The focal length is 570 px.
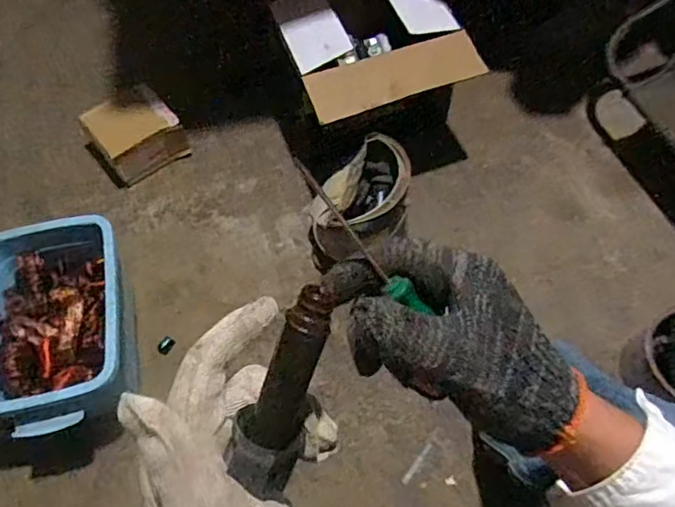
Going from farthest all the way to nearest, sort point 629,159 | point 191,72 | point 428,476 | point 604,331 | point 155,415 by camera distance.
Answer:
1. point 191,72
2. point 629,159
3. point 604,331
4. point 428,476
5. point 155,415

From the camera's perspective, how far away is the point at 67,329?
2.518 ft

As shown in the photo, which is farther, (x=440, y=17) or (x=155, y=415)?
(x=440, y=17)

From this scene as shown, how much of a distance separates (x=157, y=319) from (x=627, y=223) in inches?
30.72

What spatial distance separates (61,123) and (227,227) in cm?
40.7

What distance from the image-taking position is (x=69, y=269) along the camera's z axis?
85.4 centimetres

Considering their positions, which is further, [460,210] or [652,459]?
[460,210]

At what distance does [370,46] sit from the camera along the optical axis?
933mm

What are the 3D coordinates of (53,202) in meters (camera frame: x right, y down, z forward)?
(-0.513, -0.092, 1.040)

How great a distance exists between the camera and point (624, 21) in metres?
1.00

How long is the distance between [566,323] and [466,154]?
33.1 centimetres

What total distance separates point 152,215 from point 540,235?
653mm

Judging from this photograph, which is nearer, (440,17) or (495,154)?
(440,17)

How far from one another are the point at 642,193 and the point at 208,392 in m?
0.91

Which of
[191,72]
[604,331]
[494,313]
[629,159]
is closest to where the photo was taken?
[494,313]

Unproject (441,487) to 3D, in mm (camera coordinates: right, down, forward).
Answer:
(141, 316, 771)

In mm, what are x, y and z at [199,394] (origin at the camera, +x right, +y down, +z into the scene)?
(-66, 67, 274)

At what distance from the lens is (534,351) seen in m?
0.26

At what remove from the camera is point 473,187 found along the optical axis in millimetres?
980

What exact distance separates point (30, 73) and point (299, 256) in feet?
2.36

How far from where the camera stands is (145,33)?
104.0cm

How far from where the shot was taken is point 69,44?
119.0cm

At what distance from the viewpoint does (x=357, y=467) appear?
0.80 metres
